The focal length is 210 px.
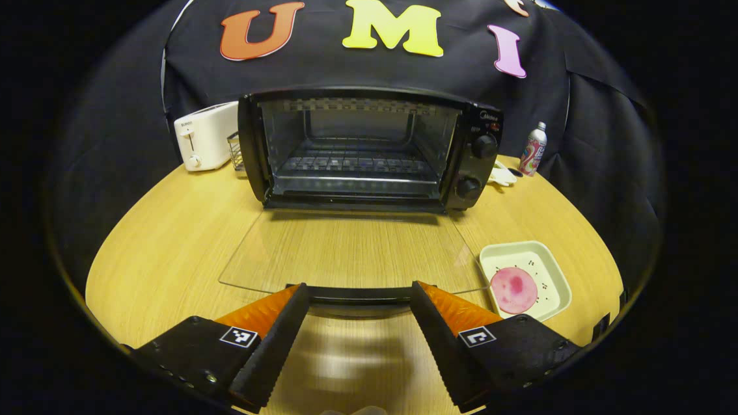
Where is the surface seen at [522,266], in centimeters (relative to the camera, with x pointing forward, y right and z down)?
(22.3, 21.5, 9.6)

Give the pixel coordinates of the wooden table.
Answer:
(164, 249)

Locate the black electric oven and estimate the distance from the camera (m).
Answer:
(369, 148), 0.394 m

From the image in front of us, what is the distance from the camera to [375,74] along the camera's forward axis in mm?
508

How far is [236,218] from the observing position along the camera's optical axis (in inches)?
10.50

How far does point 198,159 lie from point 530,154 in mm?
828

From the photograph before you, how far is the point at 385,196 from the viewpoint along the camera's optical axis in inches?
11.02

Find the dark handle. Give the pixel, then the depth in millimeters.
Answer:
(359,295), 159 millimeters

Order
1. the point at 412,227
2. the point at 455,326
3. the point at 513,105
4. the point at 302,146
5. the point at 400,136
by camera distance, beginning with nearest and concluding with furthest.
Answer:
the point at 455,326 → the point at 412,227 → the point at 302,146 → the point at 400,136 → the point at 513,105

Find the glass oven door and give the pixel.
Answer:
(349, 249)

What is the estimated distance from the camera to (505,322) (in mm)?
72

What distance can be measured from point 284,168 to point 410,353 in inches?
12.30

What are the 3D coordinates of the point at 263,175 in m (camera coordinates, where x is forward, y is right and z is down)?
(0.251, -0.141, -0.047)

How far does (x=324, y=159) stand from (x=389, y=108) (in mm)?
165

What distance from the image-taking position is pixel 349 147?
15.40 inches

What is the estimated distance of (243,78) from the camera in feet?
1.445

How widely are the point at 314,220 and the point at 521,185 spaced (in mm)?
481

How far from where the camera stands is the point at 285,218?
27.6 centimetres

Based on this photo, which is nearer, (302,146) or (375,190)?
(375,190)

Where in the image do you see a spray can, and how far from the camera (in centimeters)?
(533, 149), 41.8 centimeters

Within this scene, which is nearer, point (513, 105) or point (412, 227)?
point (412, 227)

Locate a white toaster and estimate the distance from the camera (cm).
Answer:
(204, 135), 30.5 cm

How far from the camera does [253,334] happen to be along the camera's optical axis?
0.068 meters
